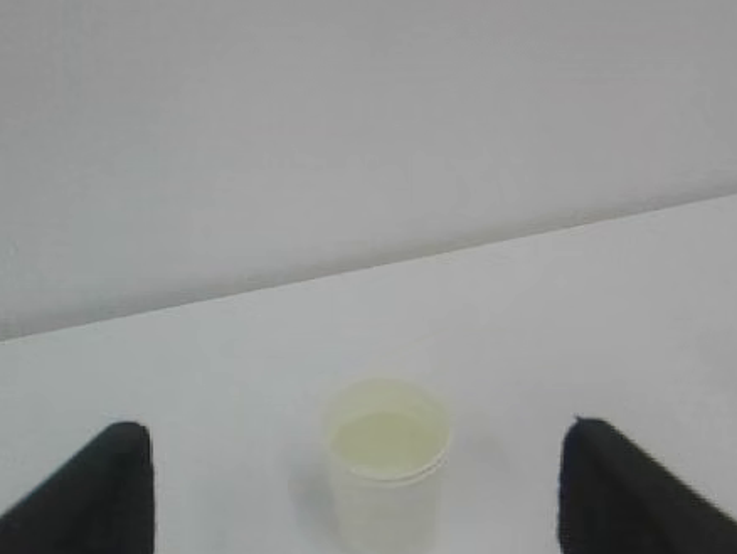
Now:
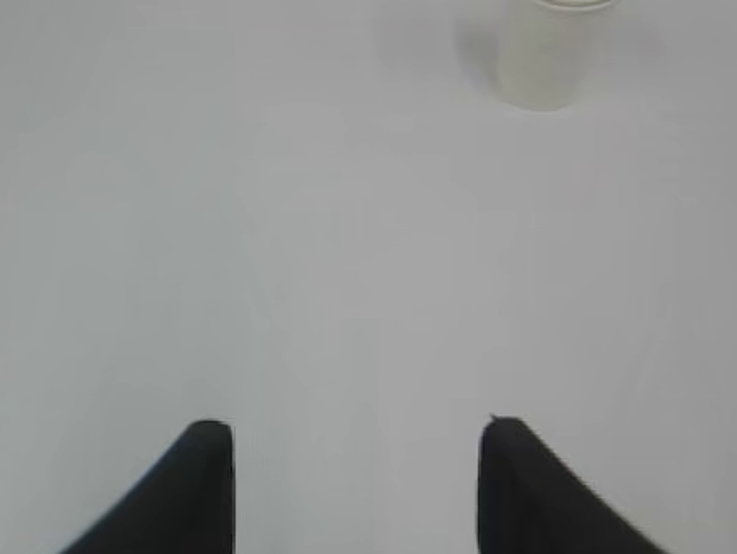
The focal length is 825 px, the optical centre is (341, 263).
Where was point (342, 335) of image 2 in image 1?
out of view
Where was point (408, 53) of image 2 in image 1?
[237, 523]
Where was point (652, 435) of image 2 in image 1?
out of view
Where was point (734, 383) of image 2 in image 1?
out of view
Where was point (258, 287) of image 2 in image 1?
out of view
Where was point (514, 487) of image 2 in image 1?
on the gripper
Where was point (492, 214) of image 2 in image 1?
out of view
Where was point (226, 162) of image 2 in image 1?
out of view
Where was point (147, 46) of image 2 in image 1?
out of view
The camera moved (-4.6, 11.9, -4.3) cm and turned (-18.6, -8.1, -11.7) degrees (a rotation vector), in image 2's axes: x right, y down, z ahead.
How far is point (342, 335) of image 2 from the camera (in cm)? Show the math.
In image 1: out of view, so can't triangulate
Depth ≈ 40.4 cm
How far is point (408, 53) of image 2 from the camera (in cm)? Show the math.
In image 1: (237, 523)
Lens distortion: small
Without the rotation = (237, 523) rotated by (18.6, 8.1, 11.7) degrees = (335, 234)
Disparity in y = 234 - 53 = 181 px
Pixels from centre = 234 - 263 = -29 px
Depth = (focal length * move down - pixels from centre * move ahead) / disparity = (825 * 11.9 - (-29) * (-4.3)) / 181 = (9817.5 - 124.7) / 181 = 9692.8 / 181 = 53.6 cm
